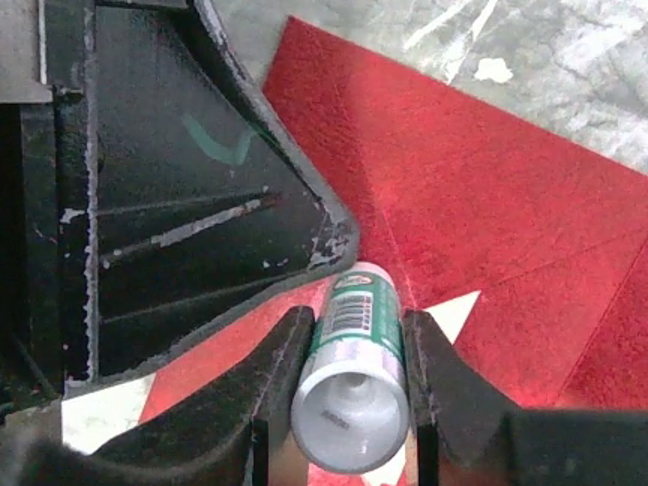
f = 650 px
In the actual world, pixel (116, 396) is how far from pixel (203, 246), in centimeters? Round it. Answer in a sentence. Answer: In the real scene, pixel (116, 396) and pixel (203, 246) are separated by 9 centimeters, point to point.
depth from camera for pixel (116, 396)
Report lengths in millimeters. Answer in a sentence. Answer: The z-distance from the camera to pixel (116, 396) is 196 millimeters.
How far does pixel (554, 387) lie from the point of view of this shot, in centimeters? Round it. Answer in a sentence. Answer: Seen from the camera, pixel (554, 387) lies at a depth of 18 centimeters.
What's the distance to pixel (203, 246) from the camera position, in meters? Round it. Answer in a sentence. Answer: The distance between the lens and pixel (203, 246) is 0.13 meters.
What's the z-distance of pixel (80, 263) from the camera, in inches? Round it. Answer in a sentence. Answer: Seen from the camera, pixel (80, 263) lies at a depth of 4 inches.
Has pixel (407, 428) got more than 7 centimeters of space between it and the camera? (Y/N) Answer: Y
